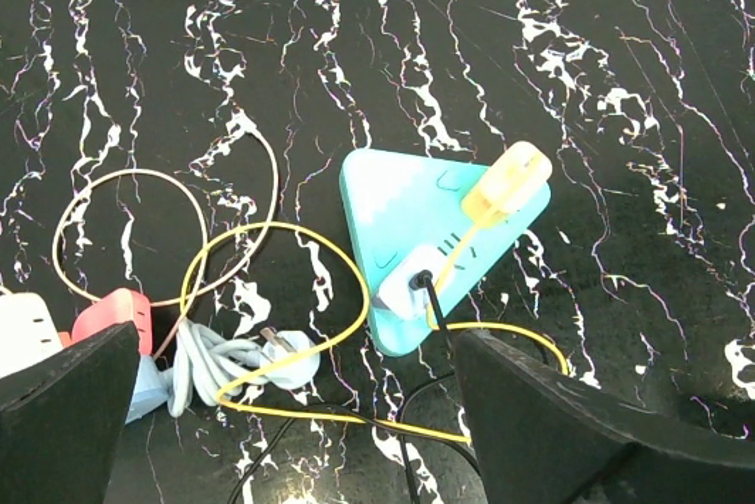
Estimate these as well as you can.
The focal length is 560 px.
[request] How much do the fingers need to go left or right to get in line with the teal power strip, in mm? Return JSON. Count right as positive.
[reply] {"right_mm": 63}
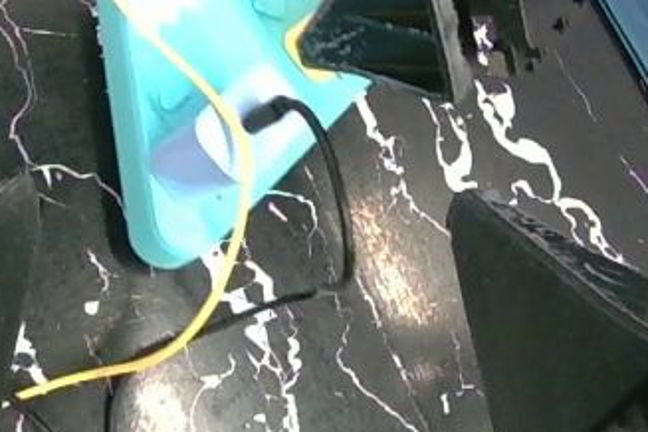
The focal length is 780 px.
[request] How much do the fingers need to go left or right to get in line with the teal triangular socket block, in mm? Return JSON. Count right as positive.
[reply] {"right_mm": -15}
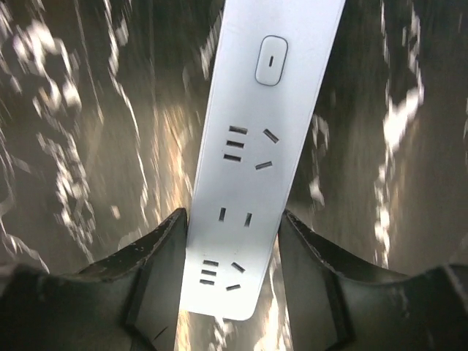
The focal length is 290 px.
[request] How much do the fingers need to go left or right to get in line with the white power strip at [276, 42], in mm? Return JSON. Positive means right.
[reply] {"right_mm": 17}
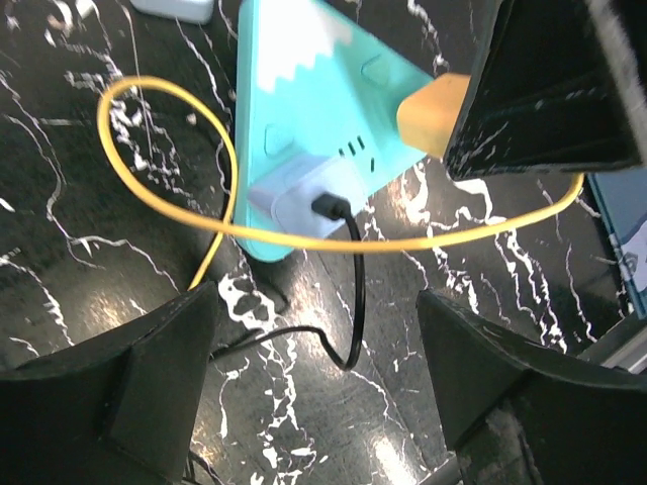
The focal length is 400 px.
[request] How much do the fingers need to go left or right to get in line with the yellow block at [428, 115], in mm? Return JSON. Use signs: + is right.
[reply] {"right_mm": 49}
